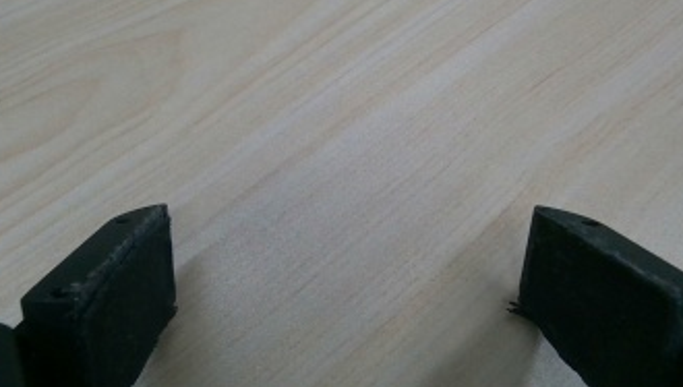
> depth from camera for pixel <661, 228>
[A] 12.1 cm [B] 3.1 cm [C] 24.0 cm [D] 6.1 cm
[A]
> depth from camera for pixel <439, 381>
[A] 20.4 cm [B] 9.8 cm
[B]
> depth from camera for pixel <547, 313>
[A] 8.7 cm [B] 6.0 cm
[A]
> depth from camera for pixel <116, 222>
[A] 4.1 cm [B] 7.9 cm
[B]
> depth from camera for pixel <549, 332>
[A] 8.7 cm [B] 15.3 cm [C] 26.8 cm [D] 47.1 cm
[A]
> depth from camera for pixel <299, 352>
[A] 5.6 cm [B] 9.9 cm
[B]
